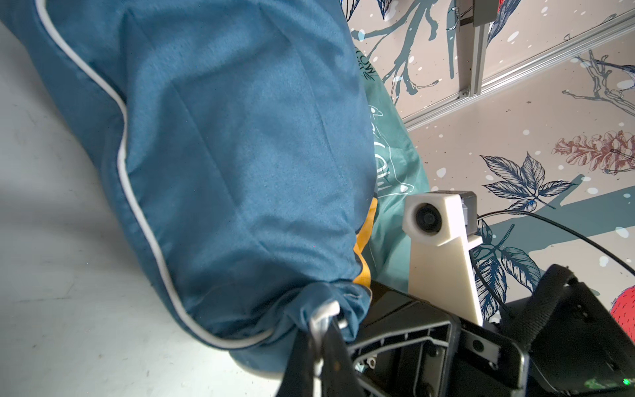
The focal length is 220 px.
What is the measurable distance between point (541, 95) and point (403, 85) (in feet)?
1.347

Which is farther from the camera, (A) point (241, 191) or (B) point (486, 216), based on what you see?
(B) point (486, 216)

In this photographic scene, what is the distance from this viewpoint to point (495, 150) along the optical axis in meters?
0.709

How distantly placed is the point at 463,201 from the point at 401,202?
0.234 m

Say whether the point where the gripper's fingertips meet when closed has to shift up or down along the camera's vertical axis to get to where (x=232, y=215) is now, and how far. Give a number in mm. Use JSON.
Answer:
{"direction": "up", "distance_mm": 42}

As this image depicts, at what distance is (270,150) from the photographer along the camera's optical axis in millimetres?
109

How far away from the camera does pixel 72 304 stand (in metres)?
0.116

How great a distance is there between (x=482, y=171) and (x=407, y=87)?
35.4cm

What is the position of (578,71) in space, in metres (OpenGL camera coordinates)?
(0.772, 0.340, -0.649)

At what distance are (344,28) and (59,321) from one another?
24.0cm

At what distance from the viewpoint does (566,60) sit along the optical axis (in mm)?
671

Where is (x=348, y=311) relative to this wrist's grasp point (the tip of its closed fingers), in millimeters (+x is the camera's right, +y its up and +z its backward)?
(14, 2, -3)

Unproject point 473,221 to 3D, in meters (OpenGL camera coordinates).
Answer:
(0.109, -0.017, -0.153)

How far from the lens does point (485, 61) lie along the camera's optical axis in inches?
25.42

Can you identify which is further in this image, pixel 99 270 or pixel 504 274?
pixel 504 274

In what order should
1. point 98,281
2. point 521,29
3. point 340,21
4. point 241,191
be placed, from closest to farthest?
point 241,191 → point 98,281 → point 340,21 → point 521,29

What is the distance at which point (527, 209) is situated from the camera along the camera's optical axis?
2.077ft

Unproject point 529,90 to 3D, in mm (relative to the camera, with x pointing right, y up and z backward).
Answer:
(680, 309, -702)

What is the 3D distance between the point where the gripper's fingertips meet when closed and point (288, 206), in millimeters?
49

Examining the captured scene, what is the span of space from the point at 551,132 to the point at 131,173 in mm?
958

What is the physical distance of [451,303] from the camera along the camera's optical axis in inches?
5.84

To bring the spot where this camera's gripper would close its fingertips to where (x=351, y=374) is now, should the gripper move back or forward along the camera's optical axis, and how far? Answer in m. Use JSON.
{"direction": "back", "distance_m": 0.032}

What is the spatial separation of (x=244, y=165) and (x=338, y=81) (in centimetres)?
9.5

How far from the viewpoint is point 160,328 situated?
14.6 cm

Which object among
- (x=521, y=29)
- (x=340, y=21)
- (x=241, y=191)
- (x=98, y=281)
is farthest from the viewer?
(x=521, y=29)

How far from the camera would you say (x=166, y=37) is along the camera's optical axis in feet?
0.340

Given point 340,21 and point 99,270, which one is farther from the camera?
point 340,21
